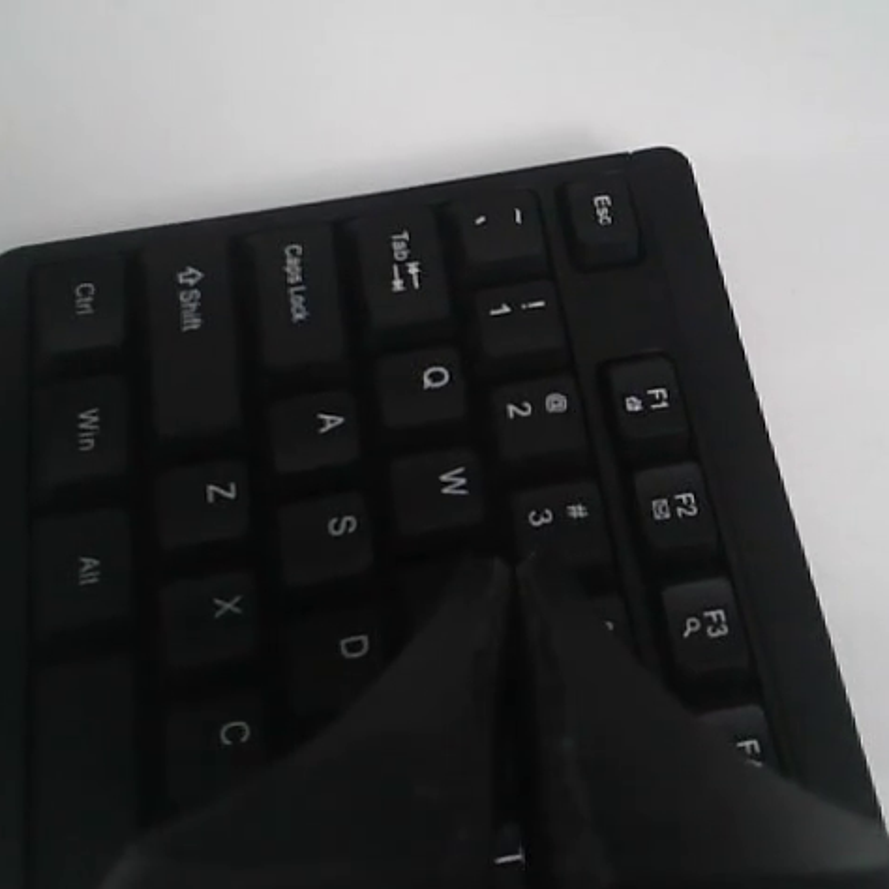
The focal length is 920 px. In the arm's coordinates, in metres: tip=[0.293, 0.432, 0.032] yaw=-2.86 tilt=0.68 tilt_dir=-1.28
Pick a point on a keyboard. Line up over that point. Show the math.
Keyboard: pixel (278, 432)
Where the gripper would land: (503, 687)
Gap right in the image ≈ -0.039 m
Gap up in the image ≈ 0.041 m
Image right, in the arm's axes = (cos(yaw), sin(yaw)) = (cos(-2.86), sin(-2.86)) = (-0.961, -0.278)
Image up, in the arm's axes = (-sin(yaw), cos(yaw)) = (0.278, -0.961)
Move = gap right · image right + gap up · image up = -0.039 · (-0.961, -0.278) + 0.041 · (0.278, -0.961) = (0.049, -0.029) m
Goal = tip + move = (0.293, 0.432) + (0.049, -0.029) = (0.342, 0.403) m
Length of the move = √(0.049² + (-0.029)²) = 0.057 m
Lined up before moving (within 0.02 m)? 0.057 ≥ 0.02, so no
